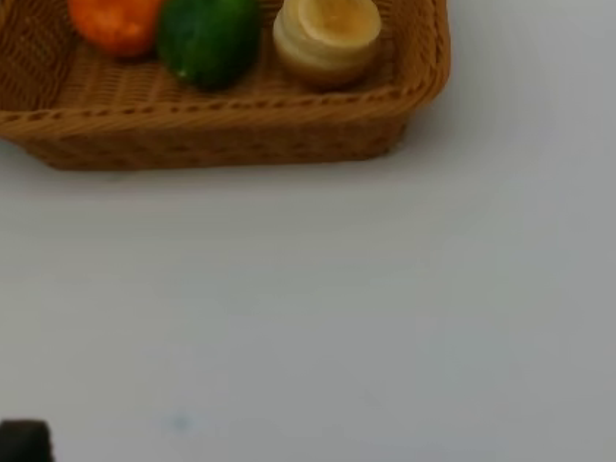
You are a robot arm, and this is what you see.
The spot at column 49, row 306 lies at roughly 49.9 cm from the camera.
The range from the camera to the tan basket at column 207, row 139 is 52.2 cm.
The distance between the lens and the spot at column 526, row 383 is 42.7 cm.
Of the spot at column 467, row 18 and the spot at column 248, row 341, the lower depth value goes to the spot at column 248, row 341.
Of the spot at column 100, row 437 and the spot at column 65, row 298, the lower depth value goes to the spot at column 100, row 437.
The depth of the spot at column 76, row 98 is 60.9 cm.
